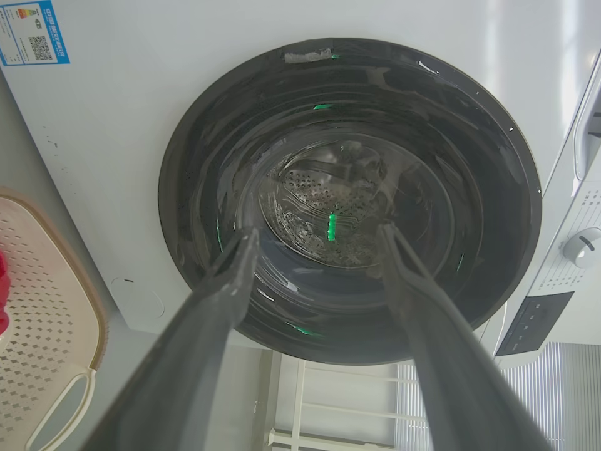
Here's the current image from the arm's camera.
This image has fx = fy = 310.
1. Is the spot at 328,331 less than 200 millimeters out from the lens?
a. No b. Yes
a. No
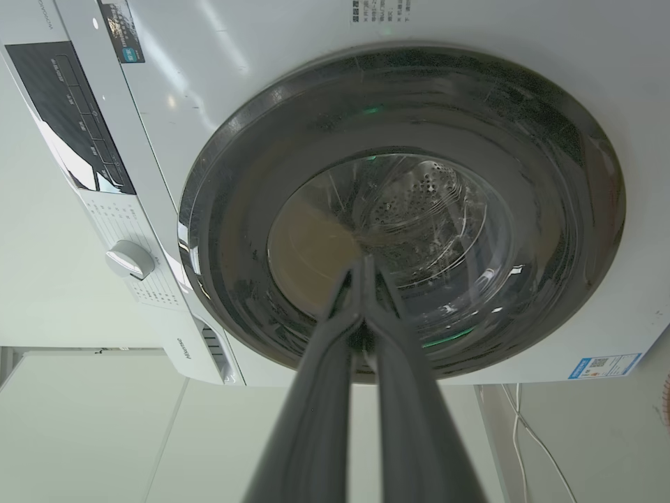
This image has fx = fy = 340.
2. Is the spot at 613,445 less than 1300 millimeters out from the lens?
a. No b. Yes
b. Yes
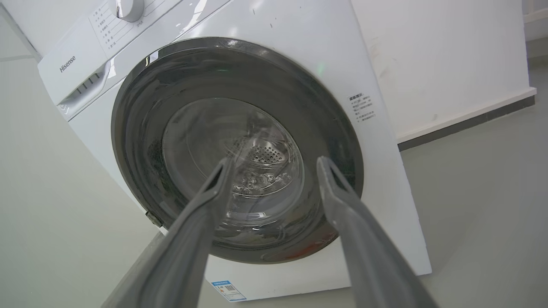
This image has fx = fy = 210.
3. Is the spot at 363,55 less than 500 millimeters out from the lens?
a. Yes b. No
a. Yes
